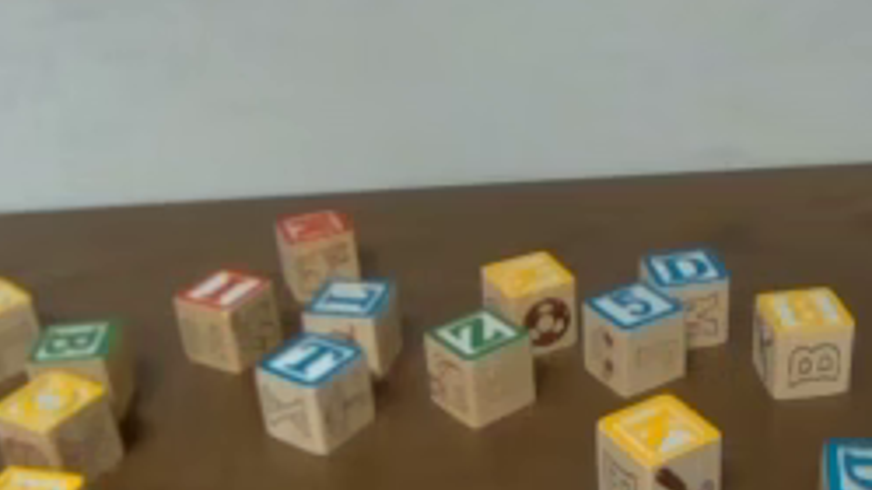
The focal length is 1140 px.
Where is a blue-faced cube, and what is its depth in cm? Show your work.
Position in the image: (313, 376)
Endpoints: (307, 334), (324, 451)
Size in pixels = √((324 - 307)² + (451 - 334)²) = 118 px
True size ≈ 4.4 cm
Depth = focal length · true size / size in pixels = 1140 · 4.4 / 118 = 42.5 cm
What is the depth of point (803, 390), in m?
0.432
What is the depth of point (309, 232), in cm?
50.4
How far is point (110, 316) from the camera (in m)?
0.513
